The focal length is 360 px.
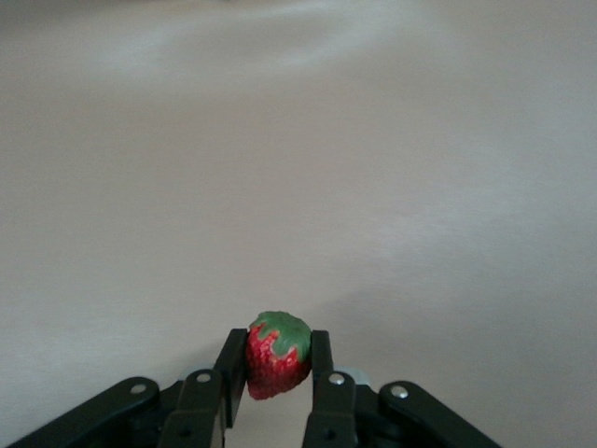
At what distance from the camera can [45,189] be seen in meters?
0.246

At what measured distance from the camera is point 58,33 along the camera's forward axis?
0.277m

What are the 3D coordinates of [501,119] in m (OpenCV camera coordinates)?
(0.162, -0.087, 0.290)

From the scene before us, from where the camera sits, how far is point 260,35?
292 millimetres

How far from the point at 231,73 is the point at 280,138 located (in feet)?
0.220

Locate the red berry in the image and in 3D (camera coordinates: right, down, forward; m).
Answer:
(274, 361), at (-0.010, 0.051, 0.137)

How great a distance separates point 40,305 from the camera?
22.7cm

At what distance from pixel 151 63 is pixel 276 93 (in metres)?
0.100

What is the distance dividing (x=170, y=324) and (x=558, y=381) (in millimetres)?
261

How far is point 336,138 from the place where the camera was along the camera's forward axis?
273 mm

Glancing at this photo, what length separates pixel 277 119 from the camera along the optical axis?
0.273m

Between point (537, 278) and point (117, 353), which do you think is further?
point (537, 278)

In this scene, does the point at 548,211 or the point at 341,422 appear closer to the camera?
the point at 341,422

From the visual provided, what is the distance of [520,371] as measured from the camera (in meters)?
0.241

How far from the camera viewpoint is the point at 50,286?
23.1 centimetres

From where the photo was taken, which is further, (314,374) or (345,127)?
(345,127)

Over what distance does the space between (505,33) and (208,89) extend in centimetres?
26.0

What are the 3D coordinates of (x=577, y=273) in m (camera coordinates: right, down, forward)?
(0.202, 0.033, 0.262)
